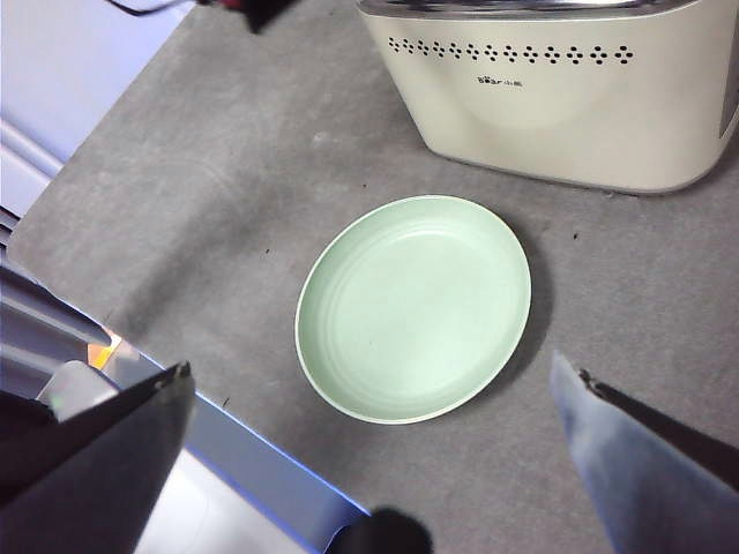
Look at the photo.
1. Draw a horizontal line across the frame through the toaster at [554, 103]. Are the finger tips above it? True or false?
false
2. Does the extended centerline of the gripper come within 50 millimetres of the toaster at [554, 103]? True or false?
false
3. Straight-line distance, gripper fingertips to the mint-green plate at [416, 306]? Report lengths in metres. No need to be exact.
roughly 0.30 metres
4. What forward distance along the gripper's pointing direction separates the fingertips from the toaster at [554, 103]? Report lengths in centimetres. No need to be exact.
roughly 24 centimetres
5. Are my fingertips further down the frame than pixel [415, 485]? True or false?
false
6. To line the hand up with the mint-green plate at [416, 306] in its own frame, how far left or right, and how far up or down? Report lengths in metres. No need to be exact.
0.03 metres to the right and 0.11 metres down
